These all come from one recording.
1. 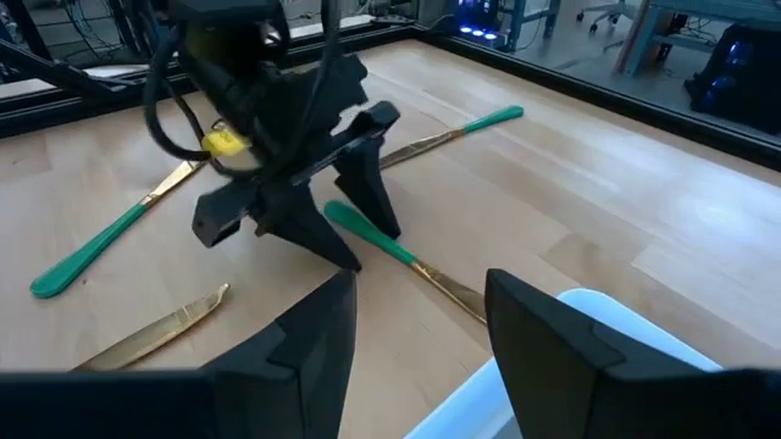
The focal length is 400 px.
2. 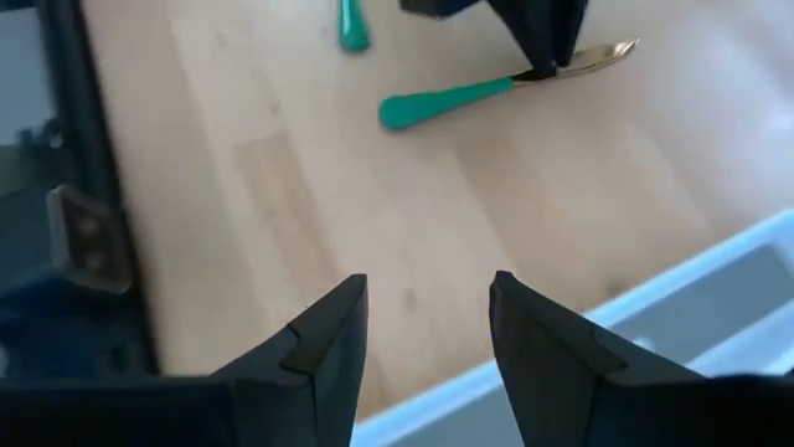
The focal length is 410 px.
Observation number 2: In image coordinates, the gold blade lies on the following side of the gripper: right.
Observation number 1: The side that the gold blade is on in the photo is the left.
